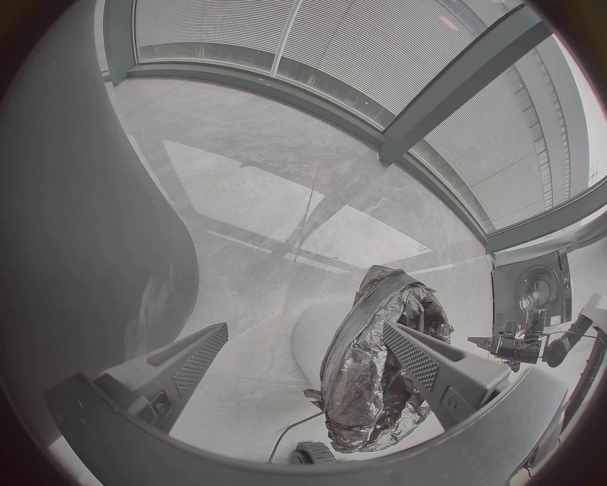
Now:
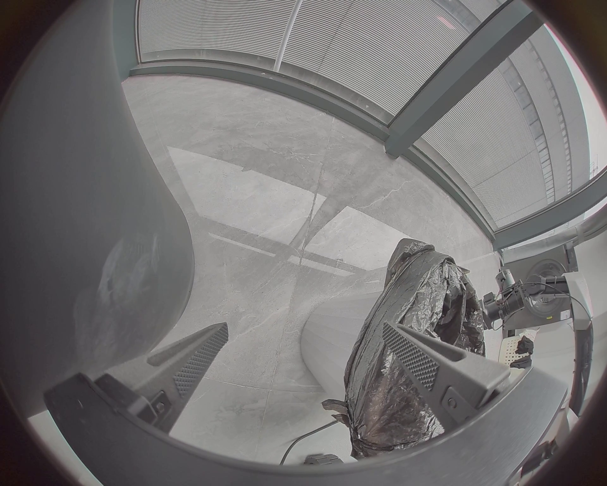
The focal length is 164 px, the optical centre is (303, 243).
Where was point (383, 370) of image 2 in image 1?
[343, 370]
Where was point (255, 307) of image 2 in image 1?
[252, 311]
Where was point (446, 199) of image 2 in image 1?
[438, 205]
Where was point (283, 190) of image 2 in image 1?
[278, 203]
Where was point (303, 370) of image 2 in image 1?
[294, 365]
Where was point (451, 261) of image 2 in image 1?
[417, 284]
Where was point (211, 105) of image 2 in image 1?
[209, 113]
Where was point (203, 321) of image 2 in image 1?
[207, 324]
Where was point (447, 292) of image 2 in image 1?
[403, 314]
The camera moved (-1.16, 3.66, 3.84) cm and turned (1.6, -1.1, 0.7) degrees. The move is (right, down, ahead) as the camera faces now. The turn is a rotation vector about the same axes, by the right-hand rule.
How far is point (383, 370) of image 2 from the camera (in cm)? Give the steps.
Match in image 1: (343, 370)
Lens distortion: too large to triangulate
Estimated depth: about 8.2 cm
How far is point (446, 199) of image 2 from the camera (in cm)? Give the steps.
Match in image 1: (438, 205)
Lens distortion: too large to triangulate
Estimated depth: about 72.6 cm
